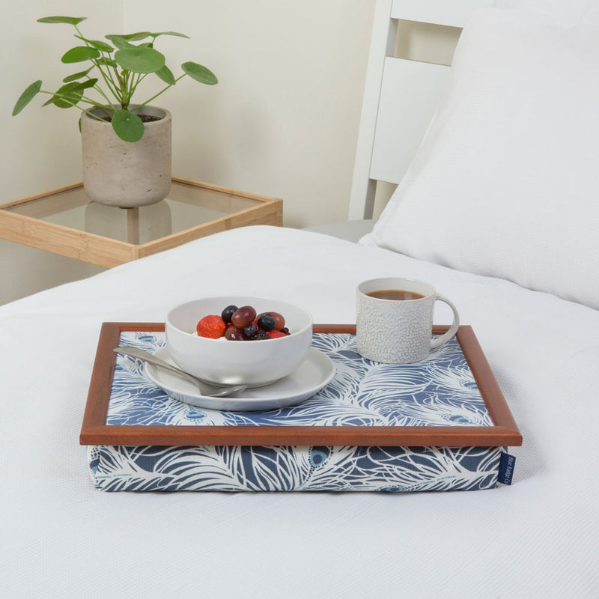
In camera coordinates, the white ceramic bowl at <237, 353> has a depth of 1221mm.
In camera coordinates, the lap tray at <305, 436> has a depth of 1167mm.
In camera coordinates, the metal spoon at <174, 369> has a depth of 1267mm.
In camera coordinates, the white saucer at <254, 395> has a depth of 1252mm.
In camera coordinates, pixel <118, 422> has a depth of 1186mm.
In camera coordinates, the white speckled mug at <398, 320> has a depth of 1368mm.
